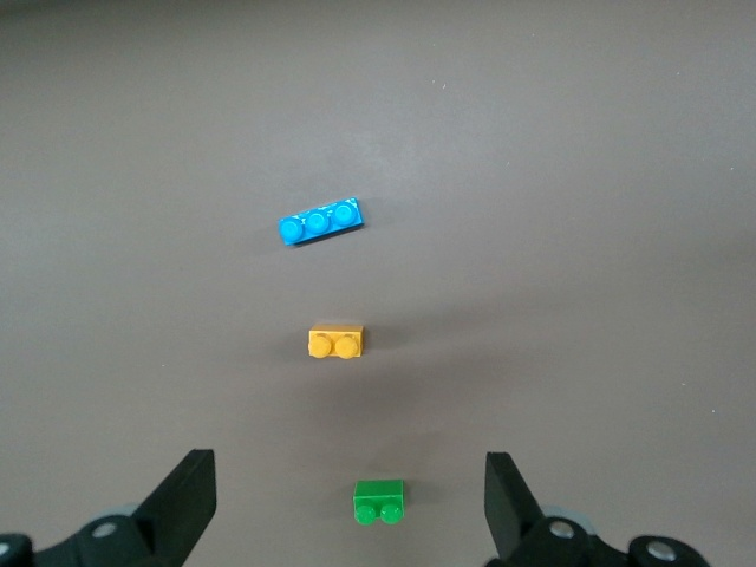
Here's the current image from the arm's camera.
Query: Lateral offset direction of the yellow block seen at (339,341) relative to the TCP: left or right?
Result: left
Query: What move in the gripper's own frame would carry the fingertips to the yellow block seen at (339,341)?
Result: 4.0 cm to the left, 3.4 cm down, 37.6 cm forward
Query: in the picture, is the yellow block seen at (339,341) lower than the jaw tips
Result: no
